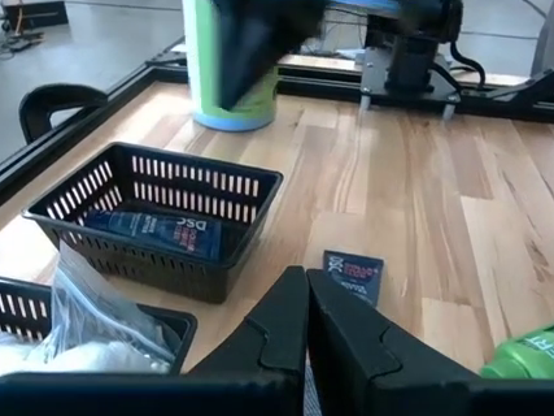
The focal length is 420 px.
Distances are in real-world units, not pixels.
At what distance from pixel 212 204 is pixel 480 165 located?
0.29 metres

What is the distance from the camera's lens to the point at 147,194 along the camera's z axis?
36.0cm

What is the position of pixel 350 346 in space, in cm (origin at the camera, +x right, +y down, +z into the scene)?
(1.2, 2.2, 6.6)

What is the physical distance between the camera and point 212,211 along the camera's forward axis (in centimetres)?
34.8

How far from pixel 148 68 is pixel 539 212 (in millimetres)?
533

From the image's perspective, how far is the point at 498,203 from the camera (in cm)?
39.9

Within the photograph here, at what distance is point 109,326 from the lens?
0.572 ft

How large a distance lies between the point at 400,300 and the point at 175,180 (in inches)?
7.84

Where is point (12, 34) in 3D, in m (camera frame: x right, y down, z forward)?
(-2.364, -1.544, 3.698)

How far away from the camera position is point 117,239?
0.870ft

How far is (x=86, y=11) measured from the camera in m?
4.56

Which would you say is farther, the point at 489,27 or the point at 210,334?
the point at 489,27

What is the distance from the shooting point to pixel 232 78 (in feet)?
0.90

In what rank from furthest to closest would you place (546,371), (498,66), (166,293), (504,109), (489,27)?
(489,27) > (498,66) > (504,109) > (166,293) > (546,371)

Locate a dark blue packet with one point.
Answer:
[352,276]

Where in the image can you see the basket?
(156,217)

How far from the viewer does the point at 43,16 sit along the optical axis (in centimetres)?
380.0

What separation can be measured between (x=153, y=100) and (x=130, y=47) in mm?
3473

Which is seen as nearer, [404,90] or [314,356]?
[314,356]
